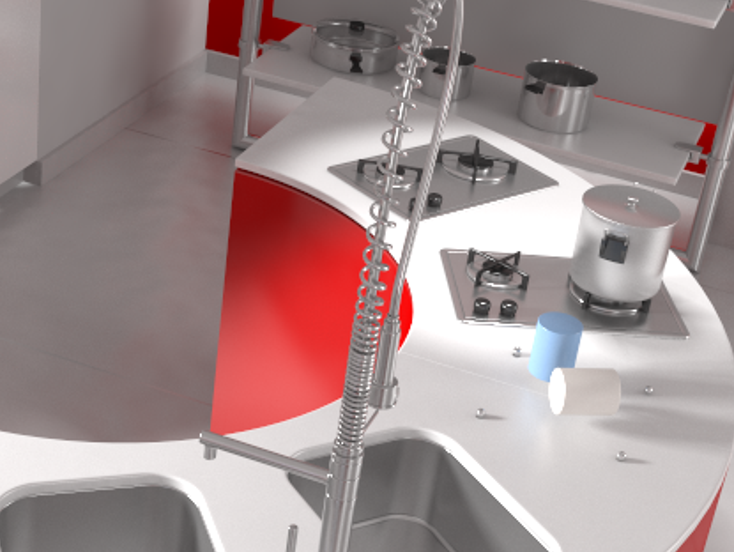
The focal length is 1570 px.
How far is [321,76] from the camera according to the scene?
208 inches

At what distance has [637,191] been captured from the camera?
309 centimetres

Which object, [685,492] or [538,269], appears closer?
[685,492]

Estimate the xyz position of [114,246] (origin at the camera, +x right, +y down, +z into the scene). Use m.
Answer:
(-0.80, -0.09, 4.91)

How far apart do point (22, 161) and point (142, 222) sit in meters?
0.44

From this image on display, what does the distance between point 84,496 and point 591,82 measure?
3.18 meters

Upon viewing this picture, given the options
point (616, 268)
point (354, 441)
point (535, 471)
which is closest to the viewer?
point (354, 441)

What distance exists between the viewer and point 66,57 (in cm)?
518

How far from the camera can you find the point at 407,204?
337 centimetres

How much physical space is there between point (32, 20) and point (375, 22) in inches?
49.1

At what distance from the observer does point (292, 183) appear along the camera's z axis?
344 cm

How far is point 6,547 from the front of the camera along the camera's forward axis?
236 cm

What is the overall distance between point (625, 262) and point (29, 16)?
2566mm

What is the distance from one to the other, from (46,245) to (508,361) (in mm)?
2387

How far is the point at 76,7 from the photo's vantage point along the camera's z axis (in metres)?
5.16

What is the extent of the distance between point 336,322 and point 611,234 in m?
0.74

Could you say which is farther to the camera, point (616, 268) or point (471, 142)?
point (471, 142)

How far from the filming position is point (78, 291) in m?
4.64

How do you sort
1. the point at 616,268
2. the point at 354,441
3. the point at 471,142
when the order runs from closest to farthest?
1. the point at 354,441
2. the point at 616,268
3. the point at 471,142

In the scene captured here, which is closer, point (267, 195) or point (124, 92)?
point (267, 195)

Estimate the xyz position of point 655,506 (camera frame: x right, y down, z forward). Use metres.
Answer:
(0.46, 0.37, 2.51)

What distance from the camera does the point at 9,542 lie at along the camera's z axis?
2.37m

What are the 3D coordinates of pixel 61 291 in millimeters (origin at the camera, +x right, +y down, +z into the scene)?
(-907, 45, 4627)
